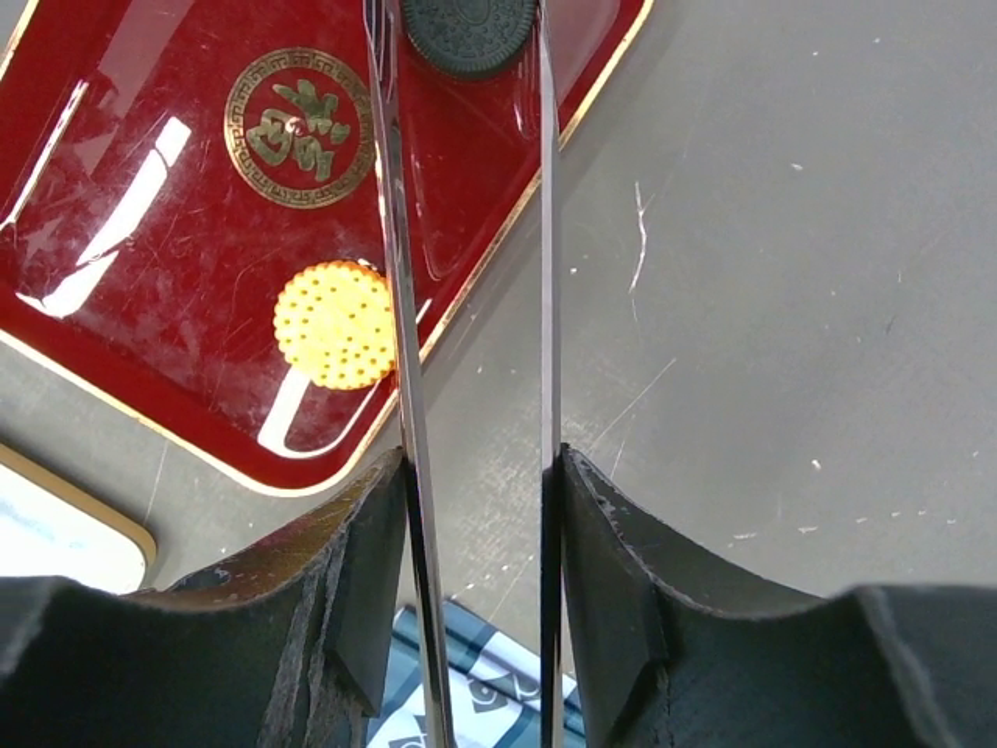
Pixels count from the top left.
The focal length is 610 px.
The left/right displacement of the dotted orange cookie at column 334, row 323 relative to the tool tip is 5.6 cm to the left.
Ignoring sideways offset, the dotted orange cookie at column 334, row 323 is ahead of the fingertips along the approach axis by 7.8 cm.
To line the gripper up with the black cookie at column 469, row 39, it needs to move 0.5 cm to the left.
